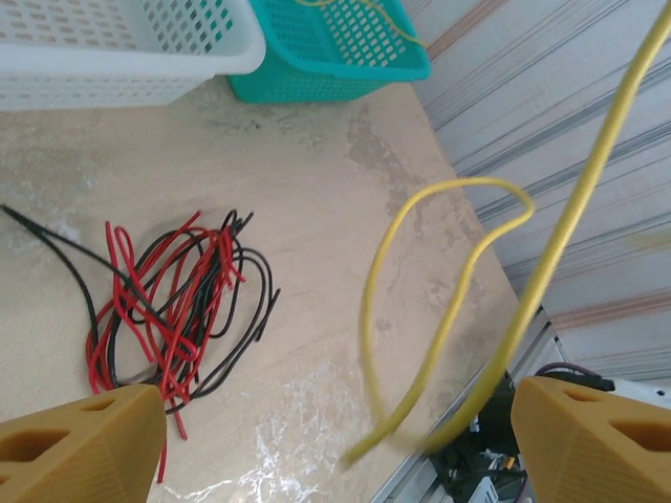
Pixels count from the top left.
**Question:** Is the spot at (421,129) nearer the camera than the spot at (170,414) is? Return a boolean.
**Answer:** False

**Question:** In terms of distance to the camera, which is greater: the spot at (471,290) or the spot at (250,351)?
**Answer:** The spot at (471,290) lies farther out.

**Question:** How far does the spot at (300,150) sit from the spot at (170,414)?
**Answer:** Looks like 29.8 cm.

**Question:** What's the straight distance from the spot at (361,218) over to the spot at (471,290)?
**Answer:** They're about 21.7 cm apart.

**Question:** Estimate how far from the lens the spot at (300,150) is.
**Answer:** It's 46.1 cm away.

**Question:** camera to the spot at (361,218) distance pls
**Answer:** That's 48.8 cm.

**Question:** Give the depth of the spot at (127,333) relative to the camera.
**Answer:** 28.4 cm, roughly.

